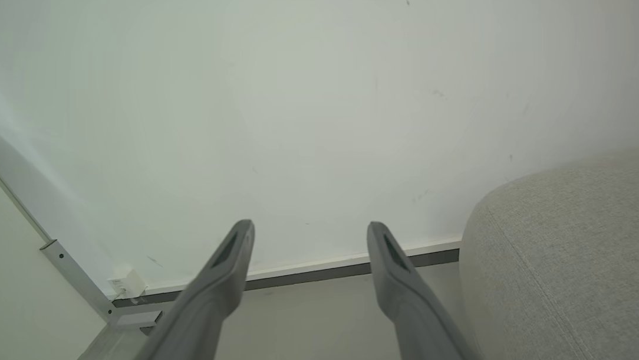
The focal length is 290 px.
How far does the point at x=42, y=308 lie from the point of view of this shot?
66.8 centimeters
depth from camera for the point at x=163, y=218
80.7 centimeters
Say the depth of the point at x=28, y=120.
73.6 centimeters
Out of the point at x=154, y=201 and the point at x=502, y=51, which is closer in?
the point at x=502, y=51
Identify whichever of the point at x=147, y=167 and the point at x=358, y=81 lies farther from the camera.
the point at x=147, y=167
